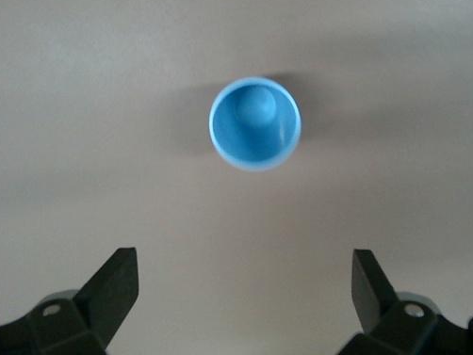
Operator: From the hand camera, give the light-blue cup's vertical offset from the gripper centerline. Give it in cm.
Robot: 6 cm up
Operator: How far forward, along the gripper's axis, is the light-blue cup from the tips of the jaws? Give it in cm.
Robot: 24 cm
